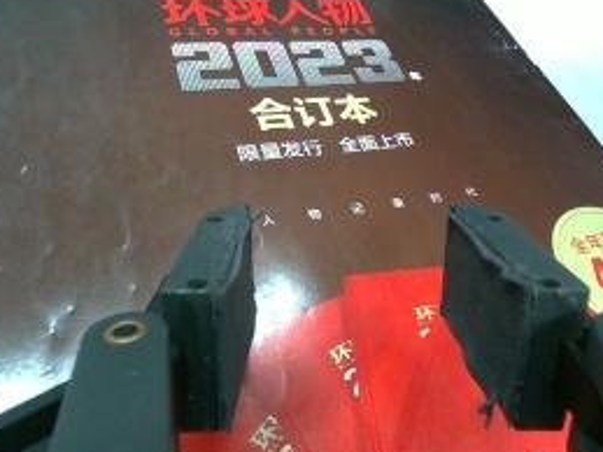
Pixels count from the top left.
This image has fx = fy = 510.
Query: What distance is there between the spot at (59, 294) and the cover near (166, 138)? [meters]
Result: Roughly 0.052m.
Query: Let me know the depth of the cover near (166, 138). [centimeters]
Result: About 14.0cm from the camera.
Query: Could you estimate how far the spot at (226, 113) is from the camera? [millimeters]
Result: Roughly 150mm from the viewpoint.
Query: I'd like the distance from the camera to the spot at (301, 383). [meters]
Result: Approximately 0.109m.
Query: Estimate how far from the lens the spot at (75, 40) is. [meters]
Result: It's roughly 0.154m from the lens.
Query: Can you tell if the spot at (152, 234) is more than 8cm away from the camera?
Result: Yes
